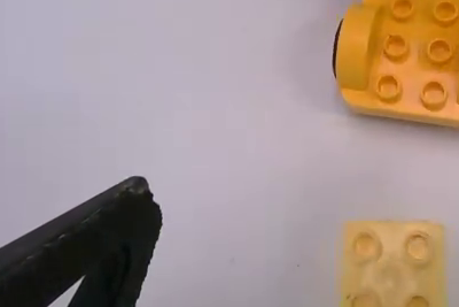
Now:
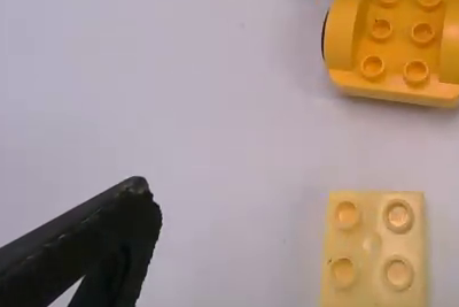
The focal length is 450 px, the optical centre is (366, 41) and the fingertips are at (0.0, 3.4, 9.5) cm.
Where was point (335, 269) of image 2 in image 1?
[354, 304]
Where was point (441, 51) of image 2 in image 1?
out of view
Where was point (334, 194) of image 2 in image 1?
[350, 225]
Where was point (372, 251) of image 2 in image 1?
[391, 285]
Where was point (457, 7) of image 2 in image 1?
out of view
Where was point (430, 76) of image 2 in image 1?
[449, 98]
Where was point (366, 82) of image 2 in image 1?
[381, 102]
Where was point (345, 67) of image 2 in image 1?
[359, 86]
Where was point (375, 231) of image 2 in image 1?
[394, 264]
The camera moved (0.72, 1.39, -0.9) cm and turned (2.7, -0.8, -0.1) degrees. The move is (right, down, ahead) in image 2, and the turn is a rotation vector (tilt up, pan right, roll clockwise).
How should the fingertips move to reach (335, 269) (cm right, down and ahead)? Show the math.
Same point in image 1: (354, 304)
Lens distortion: small
With the camera's turn undone = (354, 304) rotated by (-2.7, 0.8, 0.1) degrees = (360, 333)
Shift in y = 333 - 269 = 64 px
Pixels from centre = 333 - 41 = 292 px
Depth = (focal length * move down - pixels from centre * move ahead) / shift = (450 * 1.39 - 292 * (-0.9)) / 64 = (625.5 - (-262.8)) / 64 = 888.3 / 64 = 13.9 cm
Right of the camera = (x - centre x) * depth / focal length = (335 - 366) * 13.9 / 450 = -1.0 cm
Down from the camera = (y - centre y) * depth / focal length = (269 - 41) * 13.9 / 450 = 7.0 cm
From the fingertips = (right, down, depth) - fingertips = (-1.0, 7.0, 13.9) - (0.0, 3.4, 9.5) = (-1.0, 3.6, 4.4) cm
Between the fingers? no
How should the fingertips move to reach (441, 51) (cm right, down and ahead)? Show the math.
Same point in image 1: out of view, so can't triangulate
Depth by eye ~ 15.7 cm
Right of the camera = (x - centre x) * depth / focal length = (441 - 366) * 15.7 / 450 = 2.6 cm
Down from the camera = (y - centre y) * depth / focal length = (51 - 41) * 15.7 / 450 = 0.3 cm
From the fingertips = (right, down, depth) - fingertips = (2.6, 0.3, 15.7) - (0.0, 3.4, 9.5) = (2.6, -3.1, 6.2) cm
Between the fingers? no
